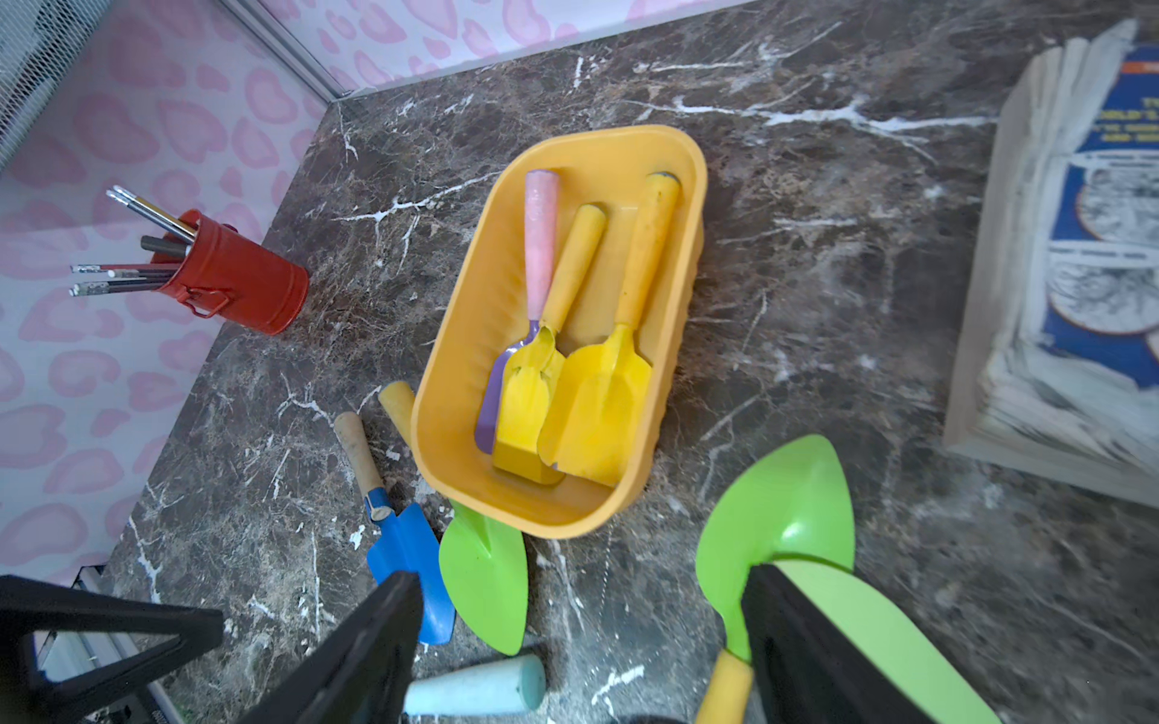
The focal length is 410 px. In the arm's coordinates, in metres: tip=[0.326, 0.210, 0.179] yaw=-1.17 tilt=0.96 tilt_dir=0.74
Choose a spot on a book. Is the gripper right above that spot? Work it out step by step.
Book: at (1052, 411)
Going straight down, the gripper lands at: (693, 573)
Offset right in the image ≈ 0.153 m
Offset up in the image ≈ 0.059 m
Image right, in the arm's axes = (cos(yaw), sin(yaw)) = (cos(-1.17), sin(-1.17)) = (0.390, -0.921)
Image up, in the arm's axes = (-sin(yaw), cos(yaw)) = (0.921, 0.390)
Move = offset right × image right + offset up × image up = 0.153 × (0.390, -0.921) + 0.059 × (0.921, 0.390) = (0.114, -0.118) m
New position = tip + move = (0.326, 0.210) + (0.114, -0.118) = (0.440, 0.092) m
Length of the move = √(0.114² + (-0.118)²) = 0.164 m
Lined up (within 0.02 m)? 0.164 ≥ 0.02, so no
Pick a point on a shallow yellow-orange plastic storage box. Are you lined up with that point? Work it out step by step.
Shallow yellow-orange plastic storage box: at (601, 161)
Going straight down, the gripper lands at: (693, 573)
Offset right in the image ≈ -0.031 m
Offset up in the image ≈ 0.253 m
Image right, in the arm's axes = (cos(yaw), sin(yaw)) = (cos(-1.17), sin(-1.17)) = (0.390, -0.921)
Image up, in the arm's axes = (-sin(yaw), cos(yaw)) = (0.921, 0.390)
Move = offset right × image right + offset up × image up = -0.031 × (0.390, -0.921) + 0.253 × (0.921, 0.390) = (0.221, 0.127) m
New position = tip + move = (0.326, 0.210) + (0.221, 0.127) = (0.547, 0.337) m
Length of the move = √(0.221² + 0.127²) = 0.255 m
Lined up (within 0.02 m)? 0.255 ≥ 0.02, so no
